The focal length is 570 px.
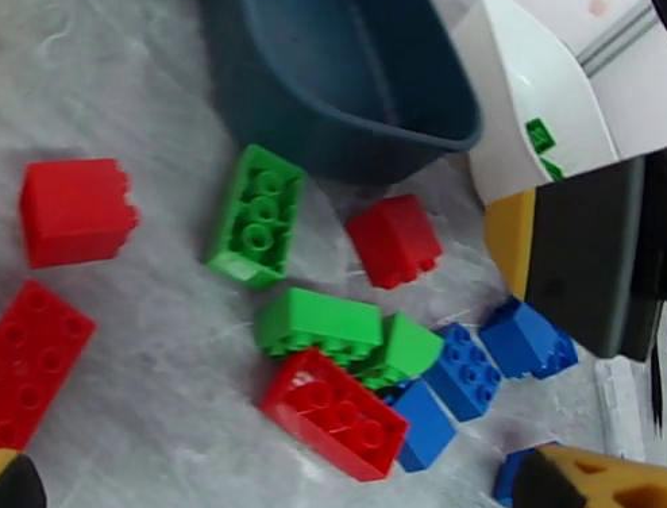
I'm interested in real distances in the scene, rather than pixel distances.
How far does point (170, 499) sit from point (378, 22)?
1.159 ft

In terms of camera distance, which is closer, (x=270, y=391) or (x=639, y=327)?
(x=639, y=327)

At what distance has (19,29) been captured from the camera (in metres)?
0.244

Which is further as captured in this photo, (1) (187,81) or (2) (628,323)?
(1) (187,81)

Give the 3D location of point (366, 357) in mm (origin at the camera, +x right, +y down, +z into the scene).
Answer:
(15, 47, 258)

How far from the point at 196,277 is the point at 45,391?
94 millimetres

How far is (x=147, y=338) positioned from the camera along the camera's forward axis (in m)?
0.227

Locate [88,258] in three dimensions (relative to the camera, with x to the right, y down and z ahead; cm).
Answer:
(-10.1, 0.3, 22.0)

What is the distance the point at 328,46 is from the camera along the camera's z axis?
38.1 centimetres

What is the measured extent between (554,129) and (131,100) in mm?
423

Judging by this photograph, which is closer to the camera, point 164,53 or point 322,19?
point 164,53

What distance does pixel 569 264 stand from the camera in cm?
16.0

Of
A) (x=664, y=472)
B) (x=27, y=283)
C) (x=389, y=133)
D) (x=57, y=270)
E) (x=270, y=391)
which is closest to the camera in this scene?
(x=664, y=472)

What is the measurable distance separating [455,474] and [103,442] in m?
0.189

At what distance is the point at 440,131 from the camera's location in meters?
0.351

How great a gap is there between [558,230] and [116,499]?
0.182 meters

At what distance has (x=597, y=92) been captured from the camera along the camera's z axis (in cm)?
76.5

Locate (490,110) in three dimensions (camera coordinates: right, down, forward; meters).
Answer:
(0.119, -0.104, 0.403)

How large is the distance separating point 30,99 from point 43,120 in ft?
0.047

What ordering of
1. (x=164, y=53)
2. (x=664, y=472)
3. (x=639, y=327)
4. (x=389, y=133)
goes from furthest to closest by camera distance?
(x=164, y=53) > (x=389, y=133) > (x=639, y=327) > (x=664, y=472)

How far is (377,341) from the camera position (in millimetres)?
257

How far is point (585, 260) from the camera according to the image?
15.6 centimetres

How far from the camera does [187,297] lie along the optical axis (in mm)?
245
